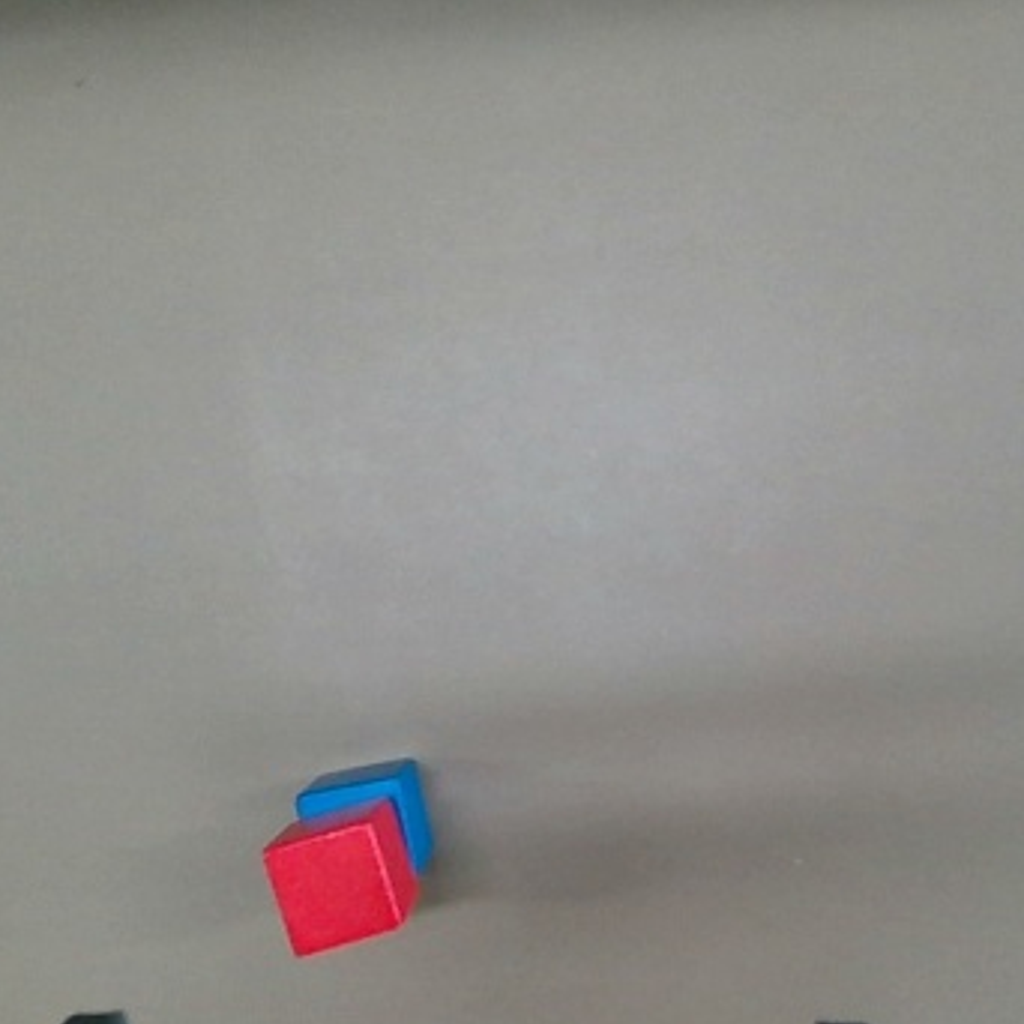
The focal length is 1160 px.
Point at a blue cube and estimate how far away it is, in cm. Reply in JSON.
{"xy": [393, 782], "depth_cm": 53.9}
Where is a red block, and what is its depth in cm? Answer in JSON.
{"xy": [342, 872], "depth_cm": 48.6}
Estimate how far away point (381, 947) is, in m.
0.589
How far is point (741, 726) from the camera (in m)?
0.575
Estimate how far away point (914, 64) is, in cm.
55.0
